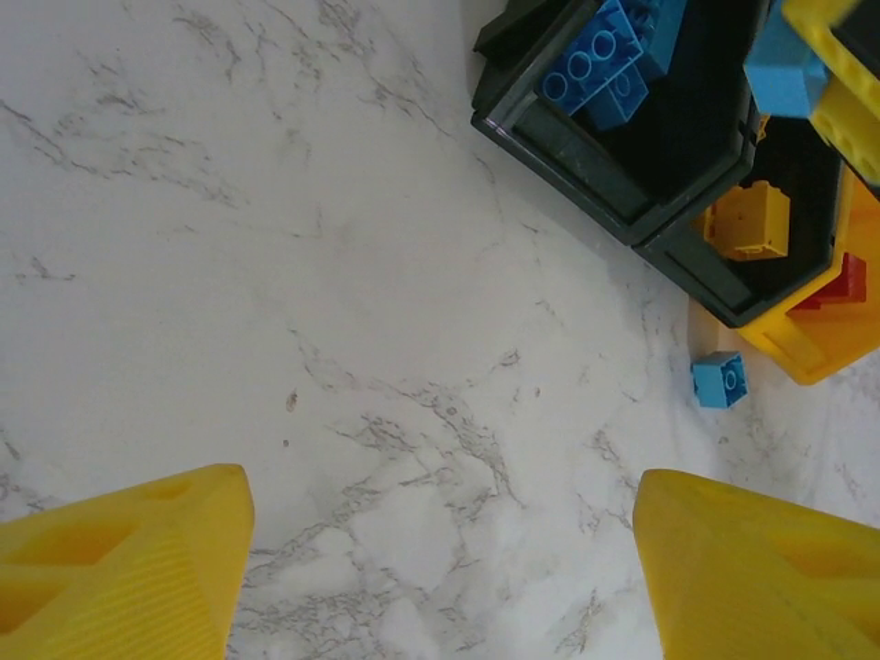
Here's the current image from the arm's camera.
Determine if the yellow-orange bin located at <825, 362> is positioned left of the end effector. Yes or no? no
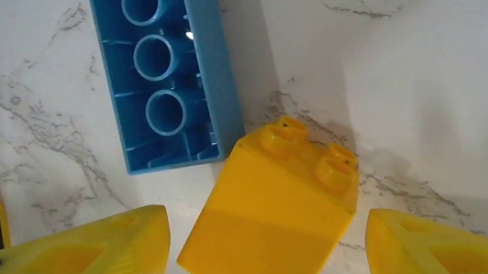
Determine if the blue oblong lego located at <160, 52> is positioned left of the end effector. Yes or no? yes
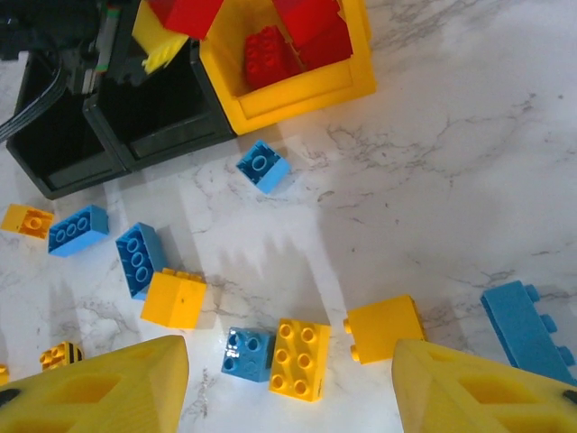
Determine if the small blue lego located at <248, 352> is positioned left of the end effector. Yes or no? yes
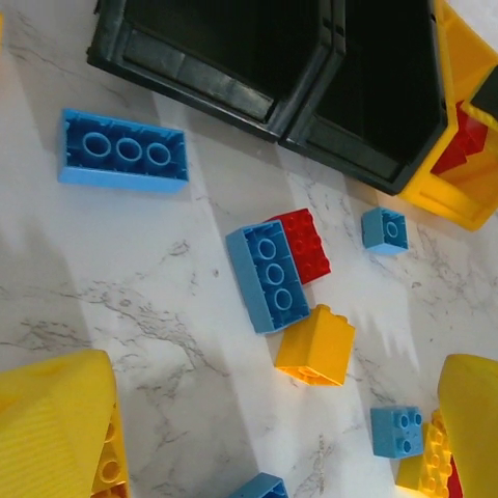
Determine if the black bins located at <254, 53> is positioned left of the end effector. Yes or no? yes
